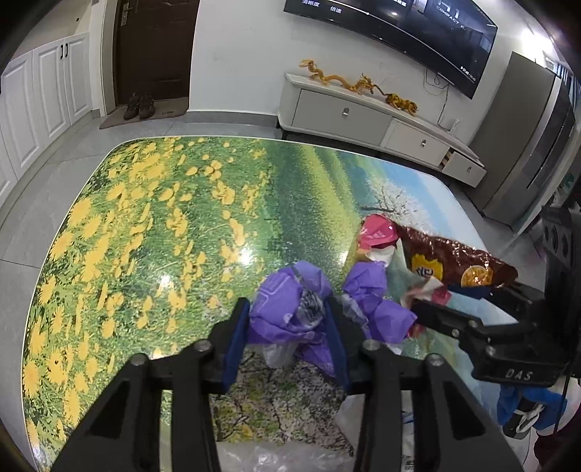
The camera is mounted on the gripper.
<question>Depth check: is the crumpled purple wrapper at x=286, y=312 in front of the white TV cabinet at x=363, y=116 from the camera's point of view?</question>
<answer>Yep.</answer>
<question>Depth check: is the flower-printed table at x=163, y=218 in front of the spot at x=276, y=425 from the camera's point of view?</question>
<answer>Nope.</answer>
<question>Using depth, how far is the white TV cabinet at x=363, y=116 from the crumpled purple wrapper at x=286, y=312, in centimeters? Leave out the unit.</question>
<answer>131.6</answer>
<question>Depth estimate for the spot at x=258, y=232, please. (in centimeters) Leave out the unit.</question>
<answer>18.6</answer>
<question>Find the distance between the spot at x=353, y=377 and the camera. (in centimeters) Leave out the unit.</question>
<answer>6.4</answer>
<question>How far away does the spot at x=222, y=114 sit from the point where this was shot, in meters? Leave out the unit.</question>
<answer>1.257</answer>
